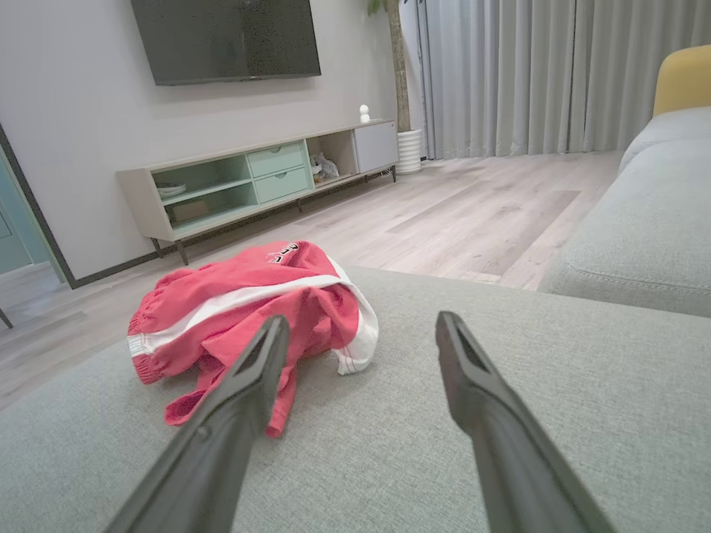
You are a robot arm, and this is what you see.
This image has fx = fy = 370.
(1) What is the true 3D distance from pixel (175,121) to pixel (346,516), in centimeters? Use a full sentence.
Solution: The 3D distance between pixel (175,121) and pixel (346,516) comes to 238.6 centimeters.
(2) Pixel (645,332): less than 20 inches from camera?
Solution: yes
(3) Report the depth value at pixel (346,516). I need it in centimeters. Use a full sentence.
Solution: The estimated depth of pixel (346,516) from the camera is 18.8 centimeters.
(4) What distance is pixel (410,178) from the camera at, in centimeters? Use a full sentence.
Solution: Looking through the camera, pixel (410,178) is about 313.2 centimeters away.
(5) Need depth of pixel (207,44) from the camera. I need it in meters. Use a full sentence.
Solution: The estimated depth of pixel (207,44) from the camera is 2.113 meters.
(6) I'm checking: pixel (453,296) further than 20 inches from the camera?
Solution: no
